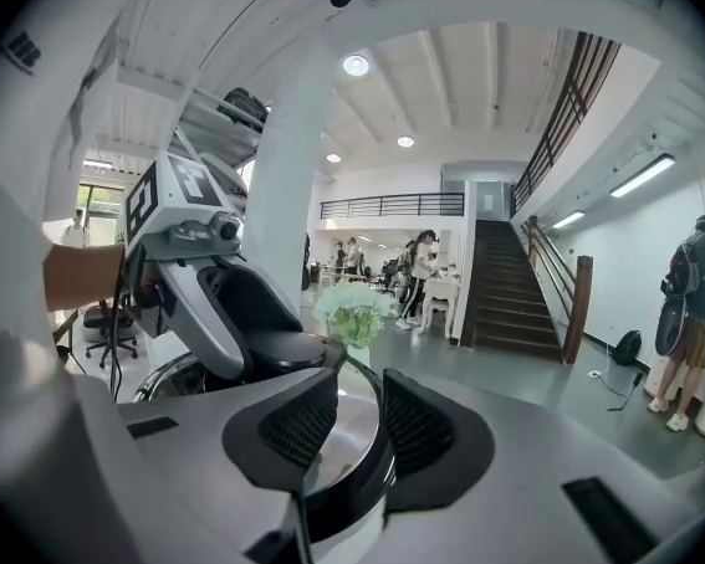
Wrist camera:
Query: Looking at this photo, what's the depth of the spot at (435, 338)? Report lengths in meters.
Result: Roughly 2.375 m
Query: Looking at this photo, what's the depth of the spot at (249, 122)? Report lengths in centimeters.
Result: Roughly 78.7 cm
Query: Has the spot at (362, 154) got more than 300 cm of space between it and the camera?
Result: Yep
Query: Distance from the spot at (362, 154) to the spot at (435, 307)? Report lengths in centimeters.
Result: Roughly 741.4 cm
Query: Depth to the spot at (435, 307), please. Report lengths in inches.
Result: Roughly 110.1 in
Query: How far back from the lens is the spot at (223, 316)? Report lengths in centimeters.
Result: Roughly 11.2 cm
